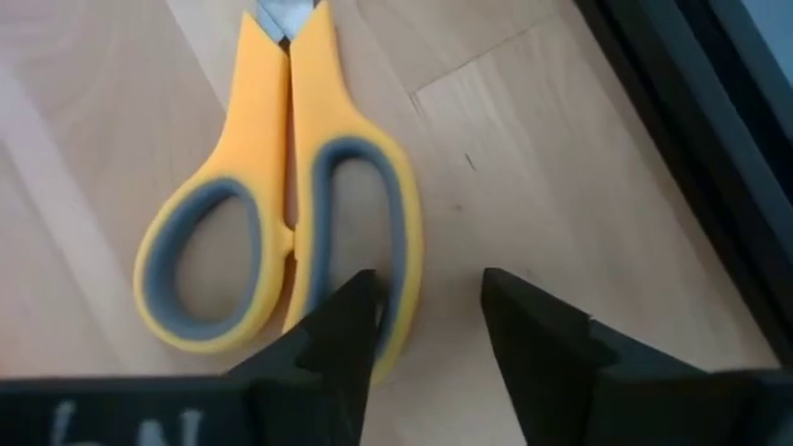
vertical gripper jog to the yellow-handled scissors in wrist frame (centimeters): 3 up
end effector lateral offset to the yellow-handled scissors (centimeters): 5 to the left
